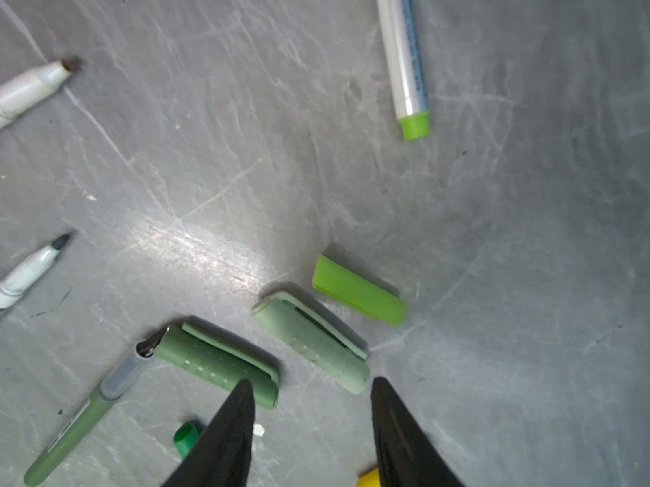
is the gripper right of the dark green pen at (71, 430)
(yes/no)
Yes.

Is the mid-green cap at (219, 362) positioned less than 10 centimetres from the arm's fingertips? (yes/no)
Yes.

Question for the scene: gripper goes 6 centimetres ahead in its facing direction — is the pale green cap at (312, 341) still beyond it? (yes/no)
No.

